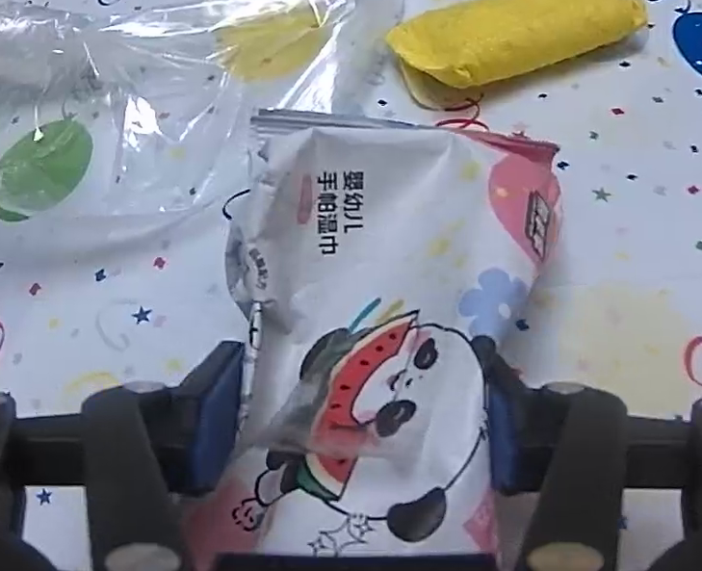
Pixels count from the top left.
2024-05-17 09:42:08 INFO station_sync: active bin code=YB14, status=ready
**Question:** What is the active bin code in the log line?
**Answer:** It's YB14.

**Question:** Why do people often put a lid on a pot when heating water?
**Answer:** A lid traps heat and steam, so the water boils faster and uses less energy.

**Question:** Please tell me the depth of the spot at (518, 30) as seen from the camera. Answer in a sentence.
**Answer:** The camera is separated from the spot at (518, 30) by 227 millimetres.

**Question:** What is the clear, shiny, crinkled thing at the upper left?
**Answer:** It is a piece of clear plastic, like a bag or wrapper.

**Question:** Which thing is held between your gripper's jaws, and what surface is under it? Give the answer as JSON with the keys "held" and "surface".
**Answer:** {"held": "panda packet", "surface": "white surface with colourful confetti pattern"}

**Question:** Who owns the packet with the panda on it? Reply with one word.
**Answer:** Unknown

